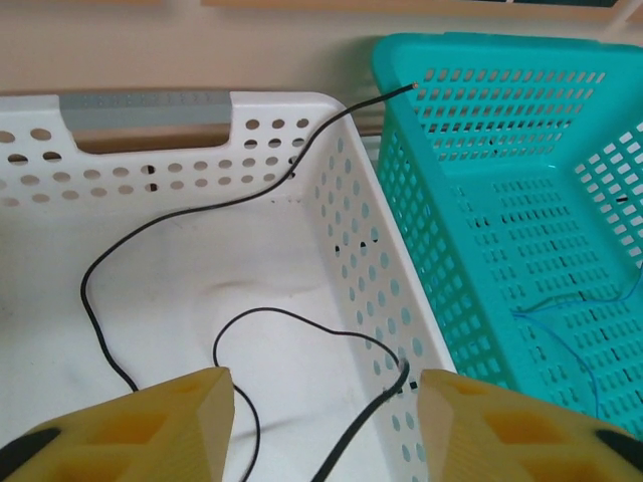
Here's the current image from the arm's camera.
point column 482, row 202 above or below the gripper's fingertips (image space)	above
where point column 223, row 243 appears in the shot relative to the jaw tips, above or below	above
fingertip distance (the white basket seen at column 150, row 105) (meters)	0.169
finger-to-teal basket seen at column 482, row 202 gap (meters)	0.280
